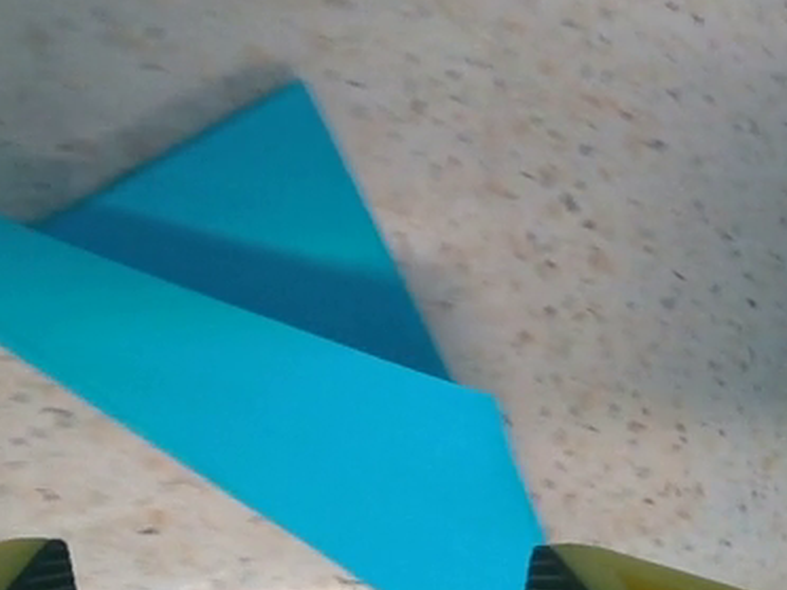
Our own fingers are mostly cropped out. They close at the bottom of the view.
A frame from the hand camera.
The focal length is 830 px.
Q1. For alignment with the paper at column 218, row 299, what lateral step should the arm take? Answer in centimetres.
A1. Seen from the wrist camera, the paper at column 218, row 299 is offset from the fingertips by 1.6 centimetres left.

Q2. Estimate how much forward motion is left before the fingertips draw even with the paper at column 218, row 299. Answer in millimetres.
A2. The gripper's remaining advance to be level with the paper at column 218, row 299 is 76 millimetres.

